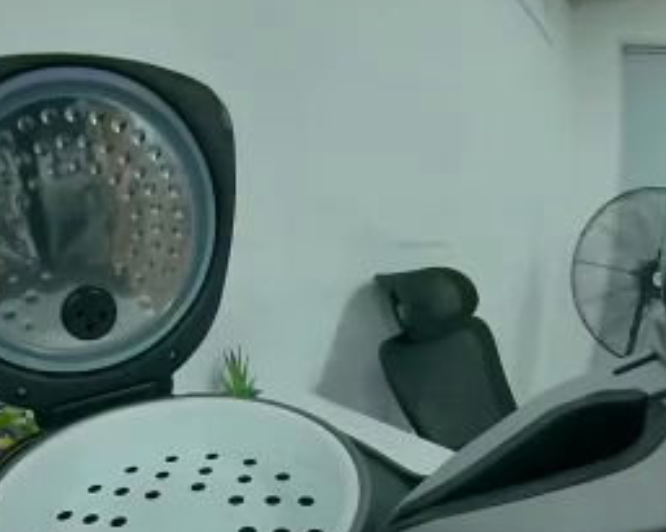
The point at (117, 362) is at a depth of 11.9 in.
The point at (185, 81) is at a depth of 12.1 in.
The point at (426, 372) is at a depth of 33.9 in.
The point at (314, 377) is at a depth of 32.1 in.
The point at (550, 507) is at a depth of 3.1 in.
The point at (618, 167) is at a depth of 87.6 in.
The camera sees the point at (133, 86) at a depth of 11.2 in.
